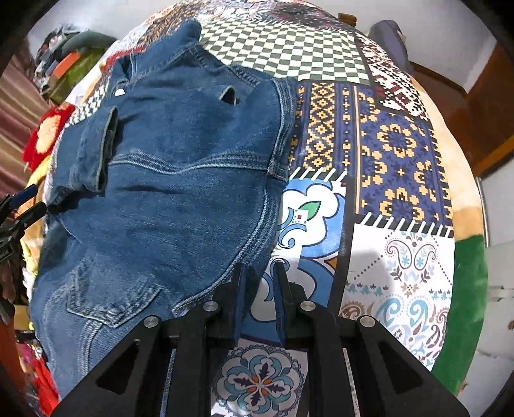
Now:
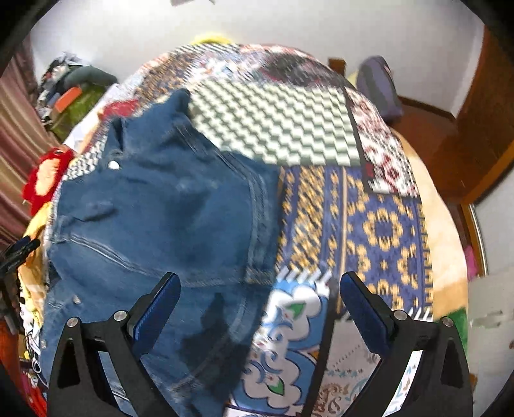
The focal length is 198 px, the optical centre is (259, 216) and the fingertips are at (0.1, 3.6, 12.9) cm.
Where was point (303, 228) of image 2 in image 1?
[316, 131]
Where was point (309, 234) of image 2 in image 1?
[322, 136]
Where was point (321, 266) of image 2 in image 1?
[336, 165]
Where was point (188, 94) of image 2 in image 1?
[199, 25]
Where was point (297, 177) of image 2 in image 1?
[308, 90]
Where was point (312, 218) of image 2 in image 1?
[324, 122]
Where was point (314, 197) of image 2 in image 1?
[326, 106]
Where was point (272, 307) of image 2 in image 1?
[284, 207]
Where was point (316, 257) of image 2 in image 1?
[330, 158]
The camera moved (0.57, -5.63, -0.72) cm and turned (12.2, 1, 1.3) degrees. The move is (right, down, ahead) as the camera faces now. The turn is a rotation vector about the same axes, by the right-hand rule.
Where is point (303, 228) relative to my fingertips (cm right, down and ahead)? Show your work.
Same point in image 1: (316, 131)
Lens distortion: too large to triangulate
Depth ≈ 19.2 cm
Right of the camera = (x − centre x) × depth ÷ focal length = (303 − 259) × 19.2 ÷ 198 = 4.3 cm
Down from the camera = (y − centre y) × depth ÷ focal length = (228 − 216) × 19.2 ÷ 198 = 1.2 cm
From the fingertips = (right, down, depth) − fingertips = (4.3, 1.2, 19.2) − (0.1, 3.6, 12.9) = (4.2, -2.4, 6.3) cm
Between the fingers? no
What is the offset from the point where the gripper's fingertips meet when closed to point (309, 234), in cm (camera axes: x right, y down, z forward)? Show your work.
Same point in image 1: (322, 136)
Lens distortion: too large to triangulate
Depth ≈ 18.8 cm
Right of the camera = (x − centre x) × depth ÷ focal length = (309 − 259) × 18.8 ÷ 198 = 4.7 cm
Down from the camera = (y − centre y) × depth ÷ focal length = (234 − 216) × 18.8 ÷ 198 = 1.7 cm
From the fingertips = (right, down, depth) − fingertips = (4.7, 1.7, 18.8) − (0.1, 3.6, 12.9) = (4.6, -1.9, 5.9) cm
Between the fingers? no
